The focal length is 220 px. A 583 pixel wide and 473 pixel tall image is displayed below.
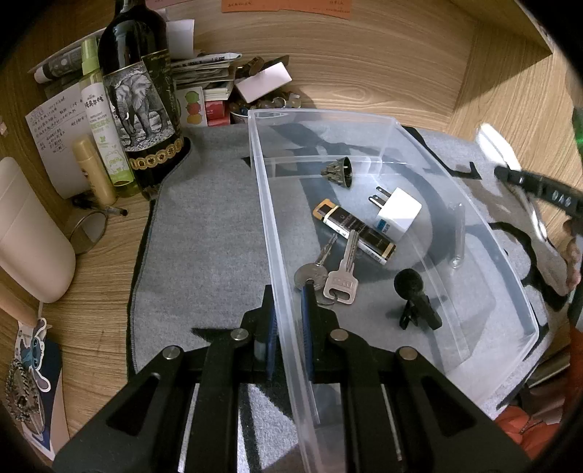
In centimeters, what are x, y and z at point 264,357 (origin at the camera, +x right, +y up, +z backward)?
(-0.9, -4.2, -6.8)

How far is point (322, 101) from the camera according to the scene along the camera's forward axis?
355 mm

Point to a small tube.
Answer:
(93,169)

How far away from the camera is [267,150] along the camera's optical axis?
21.7cm

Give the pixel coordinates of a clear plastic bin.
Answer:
(271, 233)

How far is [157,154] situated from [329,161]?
0.184 meters

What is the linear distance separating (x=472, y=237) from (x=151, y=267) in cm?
26.3

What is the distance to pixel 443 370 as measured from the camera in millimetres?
121

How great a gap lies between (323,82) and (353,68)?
0.066 meters

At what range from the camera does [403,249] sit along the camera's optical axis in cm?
19.1

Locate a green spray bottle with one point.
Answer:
(104, 120)

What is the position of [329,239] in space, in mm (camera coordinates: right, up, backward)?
(33, -3, -191)

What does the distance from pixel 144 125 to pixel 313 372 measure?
22.0 cm

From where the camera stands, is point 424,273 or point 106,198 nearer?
point 424,273

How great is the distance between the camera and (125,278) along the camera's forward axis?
0.164 meters

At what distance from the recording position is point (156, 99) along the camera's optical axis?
144mm

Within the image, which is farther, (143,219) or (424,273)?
(143,219)

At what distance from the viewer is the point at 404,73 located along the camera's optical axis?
31.6 cm

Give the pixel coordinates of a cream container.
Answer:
(27,233)

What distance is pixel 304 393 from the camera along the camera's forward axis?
6.5 cm

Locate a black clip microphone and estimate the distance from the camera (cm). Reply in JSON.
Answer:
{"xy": [413, 297], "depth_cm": 12.6}

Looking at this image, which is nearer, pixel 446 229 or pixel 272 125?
pixel 446 229

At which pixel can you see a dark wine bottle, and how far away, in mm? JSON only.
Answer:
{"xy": [140, 95], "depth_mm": 130}
